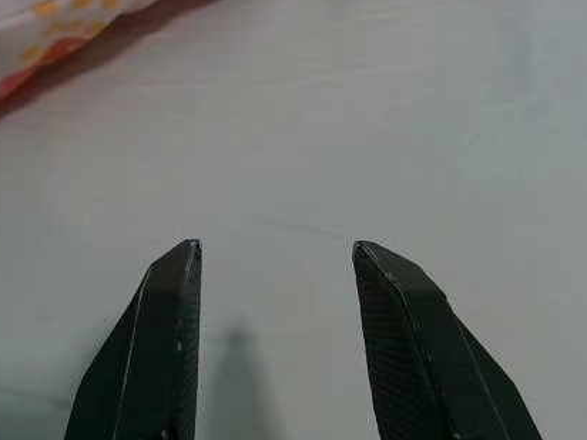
**Question:** distance from camera to point [291, 49] (millimetres)? Return JSON.
**Answer:** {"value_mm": 266}

**Question:** distance from camera to point [71, 191] (millimetres)? Return JSON.
**Answer:** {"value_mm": 214}

**Question:** distance from camera to point [556, 222] (millimetres)? Return JSON.
**Answer:** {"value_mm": 218}

